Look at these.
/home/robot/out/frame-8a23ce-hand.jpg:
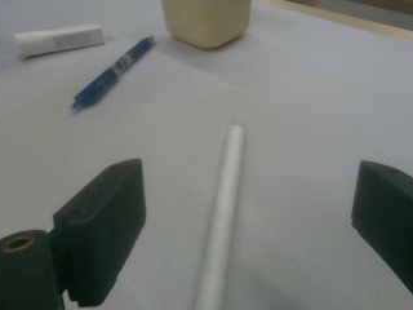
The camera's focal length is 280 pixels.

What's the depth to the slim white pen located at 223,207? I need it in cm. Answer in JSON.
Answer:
{"answer_cm": 17}
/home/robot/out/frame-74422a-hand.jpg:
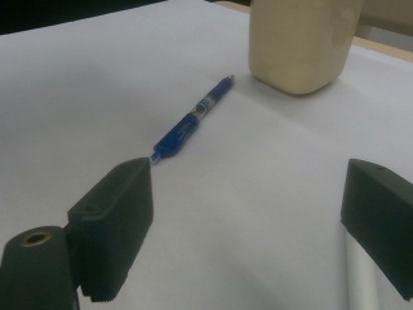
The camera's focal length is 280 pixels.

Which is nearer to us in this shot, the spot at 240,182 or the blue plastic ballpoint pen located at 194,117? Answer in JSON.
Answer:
{"answer": "spot at 240,182"}
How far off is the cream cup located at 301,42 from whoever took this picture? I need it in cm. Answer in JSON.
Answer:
{"answer_cm": 24}
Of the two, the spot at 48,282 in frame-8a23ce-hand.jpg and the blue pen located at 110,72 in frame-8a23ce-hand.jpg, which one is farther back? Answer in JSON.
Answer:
{"answer": "blue pen located at 110,72 in frame-8a23ce-hand.jpg"}
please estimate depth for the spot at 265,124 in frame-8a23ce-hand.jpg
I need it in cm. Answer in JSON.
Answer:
{"answer_cm": 23}
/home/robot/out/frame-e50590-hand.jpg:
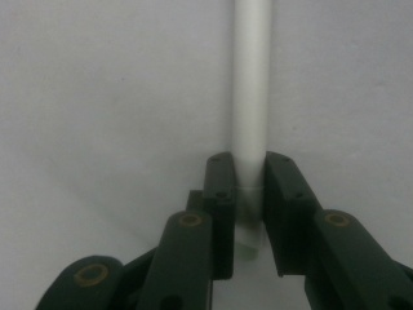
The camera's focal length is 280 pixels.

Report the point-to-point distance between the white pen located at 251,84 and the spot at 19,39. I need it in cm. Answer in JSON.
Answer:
{"answer_cm": 9}
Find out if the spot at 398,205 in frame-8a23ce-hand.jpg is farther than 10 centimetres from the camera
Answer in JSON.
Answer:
{"answer": false}
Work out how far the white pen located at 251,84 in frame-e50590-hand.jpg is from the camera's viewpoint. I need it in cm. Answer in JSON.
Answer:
{"answer_cm": 8}
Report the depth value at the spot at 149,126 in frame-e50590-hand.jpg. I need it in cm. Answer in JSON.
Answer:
{"answer_cm": 11}
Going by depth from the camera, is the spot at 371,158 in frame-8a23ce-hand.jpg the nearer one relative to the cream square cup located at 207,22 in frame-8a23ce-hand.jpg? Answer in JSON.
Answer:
{"answer": true}
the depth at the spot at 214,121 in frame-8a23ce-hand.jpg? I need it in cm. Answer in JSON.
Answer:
{"answer_cm": 23}
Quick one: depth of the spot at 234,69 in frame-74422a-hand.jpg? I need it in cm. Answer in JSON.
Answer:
{"answer_cm": 33}
